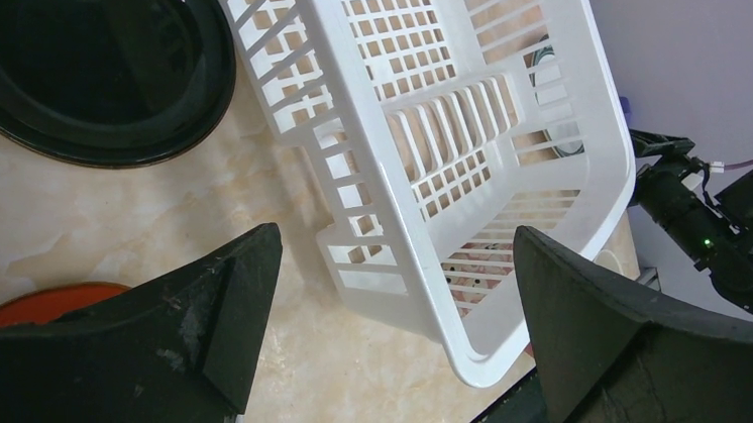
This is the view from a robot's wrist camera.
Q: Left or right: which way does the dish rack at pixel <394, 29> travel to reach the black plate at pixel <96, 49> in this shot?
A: left
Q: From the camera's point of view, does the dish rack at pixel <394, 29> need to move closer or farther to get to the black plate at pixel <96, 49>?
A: closer
